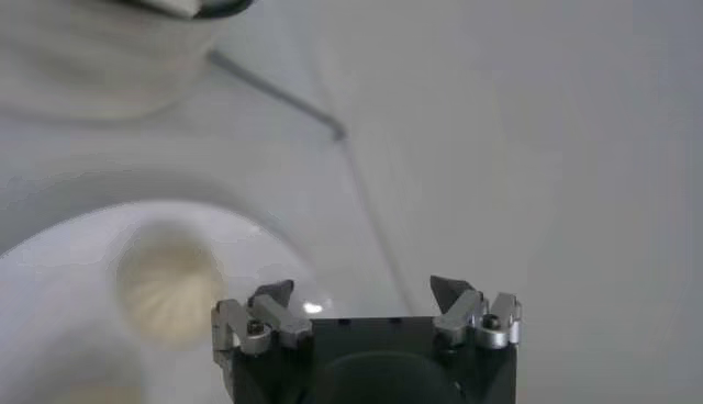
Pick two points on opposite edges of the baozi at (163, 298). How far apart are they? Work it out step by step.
Actual span ≈ 9.0 cm
Endpoints: (148, 337), (188, 236)
Span in pixels = √((188 − 148)² + (337 − 236)²) = 109 px
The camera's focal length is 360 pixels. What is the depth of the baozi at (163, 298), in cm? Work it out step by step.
Depth = focal length × actual span / span in pixels = 360 × 9.0 / 109 = 29.7 cm
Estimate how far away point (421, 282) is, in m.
0.519
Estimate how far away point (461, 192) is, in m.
0.470
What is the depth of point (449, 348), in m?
0.148
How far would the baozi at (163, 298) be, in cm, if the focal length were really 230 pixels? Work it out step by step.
Depth = focal length × actual span / span in pixels = 230 × 9.0 / 109 = 19.0 cm
